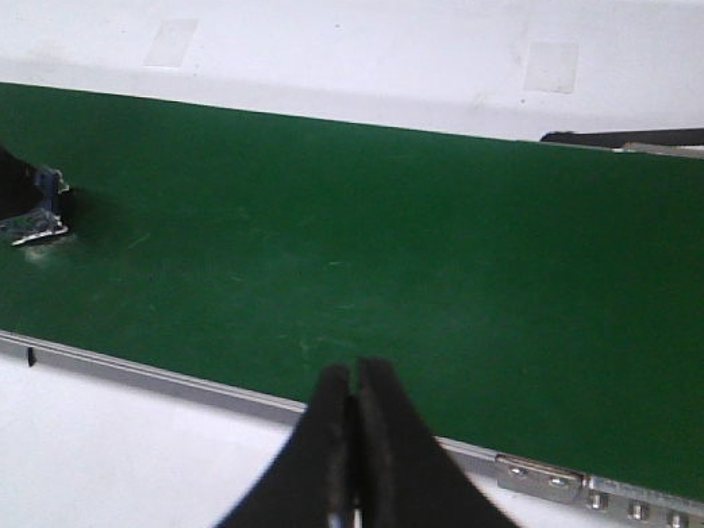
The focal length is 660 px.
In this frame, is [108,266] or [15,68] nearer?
[108,266]

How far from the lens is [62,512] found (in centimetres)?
35.9

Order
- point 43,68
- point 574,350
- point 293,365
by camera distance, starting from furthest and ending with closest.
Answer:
point 43,68, point 293,365, point 574,350

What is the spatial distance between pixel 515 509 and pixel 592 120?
22.6cm

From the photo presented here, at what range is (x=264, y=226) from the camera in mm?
329

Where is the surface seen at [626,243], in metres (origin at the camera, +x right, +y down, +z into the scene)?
(0.119, -0.009, 0.290)

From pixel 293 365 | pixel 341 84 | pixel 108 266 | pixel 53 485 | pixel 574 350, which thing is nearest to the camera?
pixel 574 350

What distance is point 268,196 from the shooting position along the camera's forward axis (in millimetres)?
335

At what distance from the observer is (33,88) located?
1.313 ft

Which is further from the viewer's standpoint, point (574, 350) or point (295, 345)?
point (295, 345)

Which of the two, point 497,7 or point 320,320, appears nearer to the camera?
point 320,320

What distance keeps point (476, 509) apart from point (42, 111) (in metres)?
0.392

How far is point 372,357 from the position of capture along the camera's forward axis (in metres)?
0.291

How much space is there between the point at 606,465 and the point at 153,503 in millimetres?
226

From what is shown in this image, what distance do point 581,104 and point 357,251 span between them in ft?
0.618

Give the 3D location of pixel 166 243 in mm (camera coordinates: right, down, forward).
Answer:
(-93, -10, 334)

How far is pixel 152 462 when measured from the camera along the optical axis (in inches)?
14.25

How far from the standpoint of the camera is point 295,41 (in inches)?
18.60

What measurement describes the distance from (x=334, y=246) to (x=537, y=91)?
0.187 m

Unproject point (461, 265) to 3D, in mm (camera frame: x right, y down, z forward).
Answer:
(49, 1, 300)

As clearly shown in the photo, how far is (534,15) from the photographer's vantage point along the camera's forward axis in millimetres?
441

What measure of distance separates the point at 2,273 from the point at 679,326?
32.0 centimetres

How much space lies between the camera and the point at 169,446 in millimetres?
364
